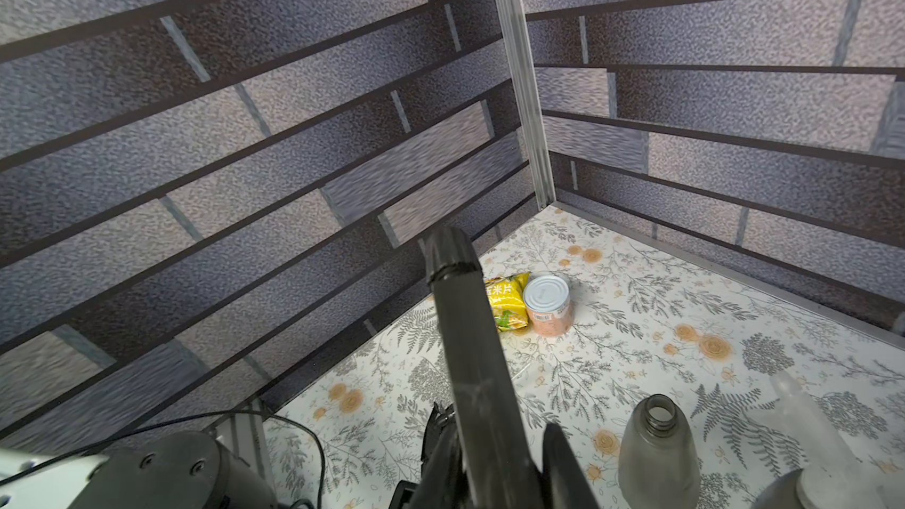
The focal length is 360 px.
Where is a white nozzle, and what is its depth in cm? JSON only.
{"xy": [837, 491], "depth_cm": 23.1}
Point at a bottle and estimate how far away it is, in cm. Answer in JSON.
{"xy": [659, 469], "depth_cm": 32.5}
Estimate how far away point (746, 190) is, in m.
0.544
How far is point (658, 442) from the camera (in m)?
0.316
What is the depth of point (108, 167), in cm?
43.6
